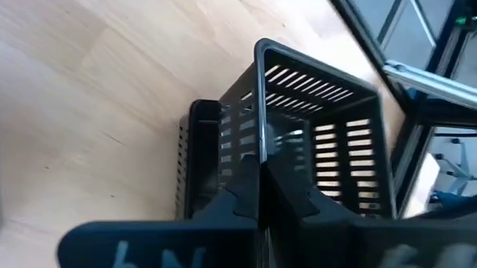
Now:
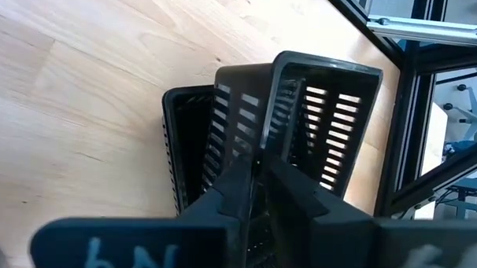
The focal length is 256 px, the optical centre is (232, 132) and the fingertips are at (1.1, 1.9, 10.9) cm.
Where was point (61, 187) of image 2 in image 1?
[84, 161]
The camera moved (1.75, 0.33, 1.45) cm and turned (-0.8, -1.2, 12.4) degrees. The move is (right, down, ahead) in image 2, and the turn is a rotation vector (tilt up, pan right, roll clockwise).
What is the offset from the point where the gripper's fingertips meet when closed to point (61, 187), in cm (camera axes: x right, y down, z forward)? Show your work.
Match in image 1: (84, 161)
Lens distortion: small
Corrected for the turn = (84, 161) rotated by (0.8, 1.2, -12.4) degrees = (100, 187)
Shift in x = 100 - 61 = 39 px
Pixels from centre = 100 - 232 = -132 px
Depth = (focal length * move right - pixels from centre * move ahead) / shift = (256 * 1.75 - (-132) * 1.45) / 39 = (448 - (-191.4)) / 39 = 639.4 / 39 = 16.4 cm
Right of the camera ~ -11.1 cm
Down from the camera ~ 3.6 cm
From the fingertips = (right, down, depth) - fingertips = (-11.1, 3.6, 16.4) - (1.1, 1.9, 10.9) = (-12.2, 1.7, 5.5) cm
Between the fingers? no
